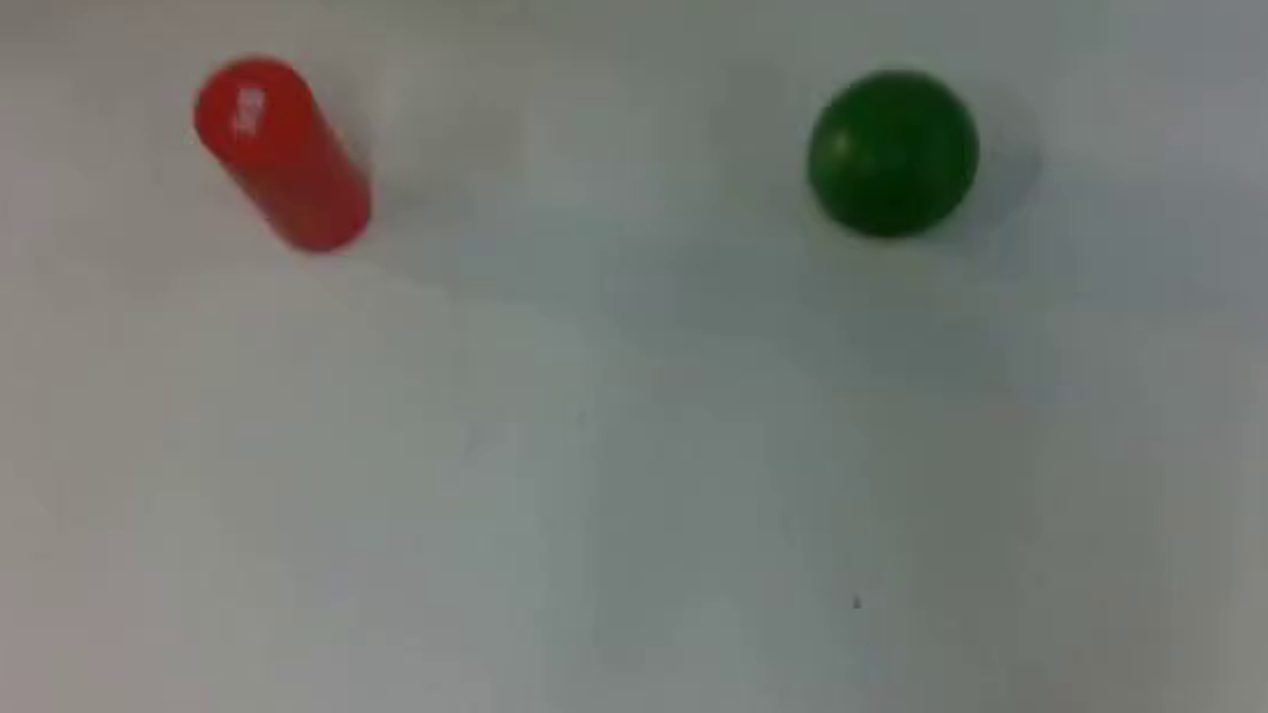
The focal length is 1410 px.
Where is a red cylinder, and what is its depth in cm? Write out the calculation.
Pixel: (279, 156)
Edges: (242, 190), (327, 120)
Size in the image = sqrt((327 - 242)^2 + (190 - 120)^2) = 110 px
Actual size: about 2.7 cm
Depth = focal length * actual size / size in the image = 1410 * 2.7 / 110 = 34.6 cm
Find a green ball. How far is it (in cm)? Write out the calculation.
Pixel: (892, 149)
Edges: (807, 154), (978, 154)
Size in the image = 978 - 807 = 171 px
Actual size: about 4.4 cm
Depth = focal length * actual size / size in the image = 1410 * 4.4 / 171 = 36.3 cm
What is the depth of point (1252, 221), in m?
0.39
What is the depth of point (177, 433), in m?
0.39
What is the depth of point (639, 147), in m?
0.40
